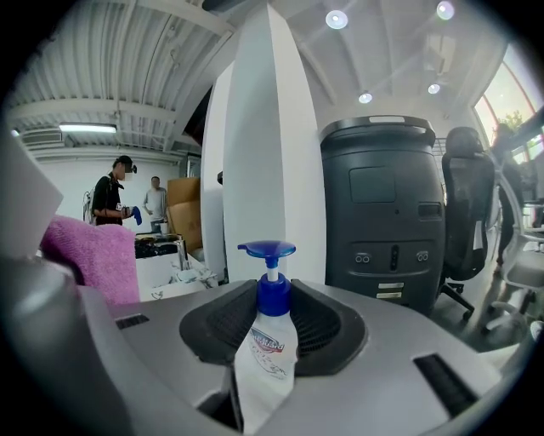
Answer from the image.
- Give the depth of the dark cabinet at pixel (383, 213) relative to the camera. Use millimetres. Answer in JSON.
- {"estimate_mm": 346}
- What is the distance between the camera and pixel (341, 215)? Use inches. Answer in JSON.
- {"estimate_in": 16.5}
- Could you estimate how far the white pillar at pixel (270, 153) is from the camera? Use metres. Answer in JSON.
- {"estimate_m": 0.232}
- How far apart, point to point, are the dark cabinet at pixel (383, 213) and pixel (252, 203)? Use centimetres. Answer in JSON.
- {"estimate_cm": 41.6}
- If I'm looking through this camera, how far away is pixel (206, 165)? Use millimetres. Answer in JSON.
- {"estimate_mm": 1014}
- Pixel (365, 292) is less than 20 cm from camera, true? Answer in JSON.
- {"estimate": false}
